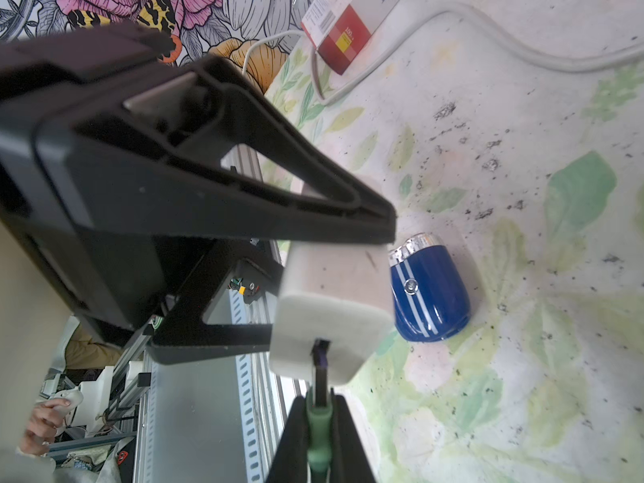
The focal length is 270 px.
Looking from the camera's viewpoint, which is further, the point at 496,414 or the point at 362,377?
the point at 362,377

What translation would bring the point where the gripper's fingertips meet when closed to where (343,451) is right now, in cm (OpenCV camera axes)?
(0.5, -0.6, -2.8)

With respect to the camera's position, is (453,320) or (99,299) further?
(453,320)

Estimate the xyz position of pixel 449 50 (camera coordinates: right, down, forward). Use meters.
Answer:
(0.118, -0.165, 0.260)

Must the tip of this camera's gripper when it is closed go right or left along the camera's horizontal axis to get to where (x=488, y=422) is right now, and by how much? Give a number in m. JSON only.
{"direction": "right", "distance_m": 0.104}

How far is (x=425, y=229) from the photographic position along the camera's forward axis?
22.9 centimetres

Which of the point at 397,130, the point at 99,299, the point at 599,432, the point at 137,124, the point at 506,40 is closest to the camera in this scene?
the point at 137,124

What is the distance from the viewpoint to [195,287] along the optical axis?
0.398 ft

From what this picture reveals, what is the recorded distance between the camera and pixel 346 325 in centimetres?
7.5

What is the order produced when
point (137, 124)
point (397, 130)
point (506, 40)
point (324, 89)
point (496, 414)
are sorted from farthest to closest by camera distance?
point (324, 89), point (397, 130), point (506, 40), point (496, 414), point (137, 124)

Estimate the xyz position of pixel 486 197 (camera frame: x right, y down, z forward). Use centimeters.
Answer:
(12.1, -3.0, 20.2)

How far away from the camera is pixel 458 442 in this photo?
0.173m

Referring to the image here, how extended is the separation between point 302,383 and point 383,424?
0.340 feet

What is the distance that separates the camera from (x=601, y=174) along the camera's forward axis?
16.1 cm

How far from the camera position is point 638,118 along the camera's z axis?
15.7 cm

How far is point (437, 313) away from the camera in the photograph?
0.579 feet

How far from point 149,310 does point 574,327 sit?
21.3 cm

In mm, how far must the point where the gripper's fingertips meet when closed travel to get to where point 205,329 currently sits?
55

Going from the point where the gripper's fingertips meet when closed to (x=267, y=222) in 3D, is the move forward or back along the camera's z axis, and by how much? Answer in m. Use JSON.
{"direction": "back", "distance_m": 0.025}

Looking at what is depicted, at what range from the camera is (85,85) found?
0.064 metres

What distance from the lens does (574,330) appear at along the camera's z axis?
150 mm

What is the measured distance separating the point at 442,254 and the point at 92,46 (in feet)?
0.631

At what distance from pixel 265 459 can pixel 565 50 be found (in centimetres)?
43.0

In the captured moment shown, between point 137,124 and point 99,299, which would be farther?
point 99,299

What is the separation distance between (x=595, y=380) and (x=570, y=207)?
9.1 cm

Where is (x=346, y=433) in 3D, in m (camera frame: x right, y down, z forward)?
(0.007, 0.048, 0.071)

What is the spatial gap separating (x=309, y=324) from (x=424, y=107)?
0.255 m
